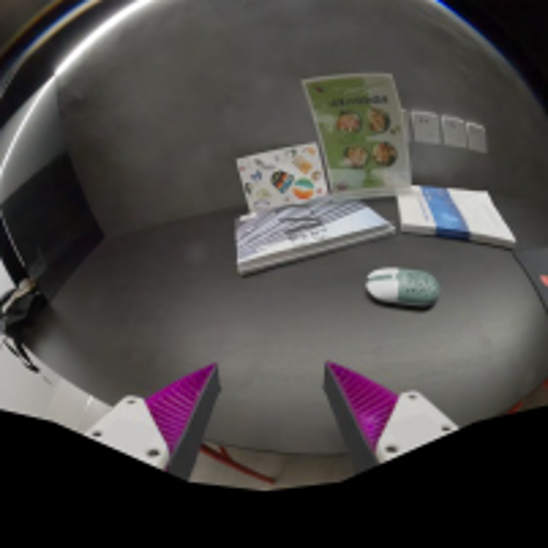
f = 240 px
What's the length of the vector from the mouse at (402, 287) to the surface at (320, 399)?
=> 0.172 meters
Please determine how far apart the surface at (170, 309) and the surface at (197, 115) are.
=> 0.512 meters
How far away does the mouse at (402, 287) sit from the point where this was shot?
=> 0.277 meters
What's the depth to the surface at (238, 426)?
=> 0.206 meters
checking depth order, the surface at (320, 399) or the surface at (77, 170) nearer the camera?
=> the surface at (320, 399)
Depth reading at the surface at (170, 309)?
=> 0.376 meters
